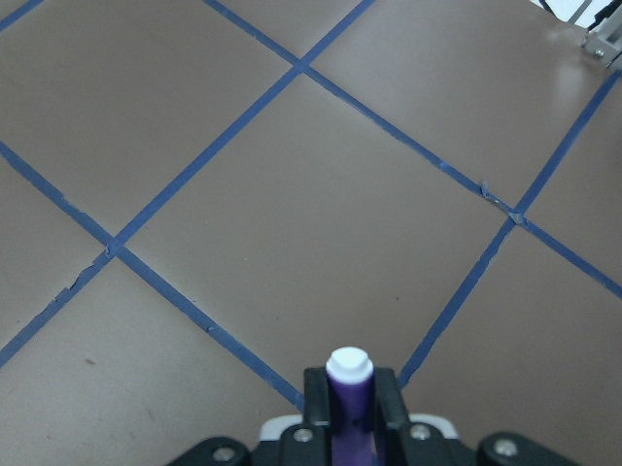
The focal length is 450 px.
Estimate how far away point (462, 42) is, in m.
0.461
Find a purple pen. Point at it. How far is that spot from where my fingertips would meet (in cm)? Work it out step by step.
Where the fingertips would meet: at (348, 396), depth ≈ 16.0 cm
Purple pen: at (348, 366), depth ≈ 14.1 cm
Ahead = object depth − fingertip depth = 14.1 − 16.0 = -1.9 cm
Right of the fingertips ≈ -0.2 cm
Down from the fingertips ≈ -1.6 cm
Straight-line distance = √(ahead² + right² + down²) = √((-1.9)² + (-0.2)² + (-1.6)²) = 2.5 cm
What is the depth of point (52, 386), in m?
0.324
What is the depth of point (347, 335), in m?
0.353
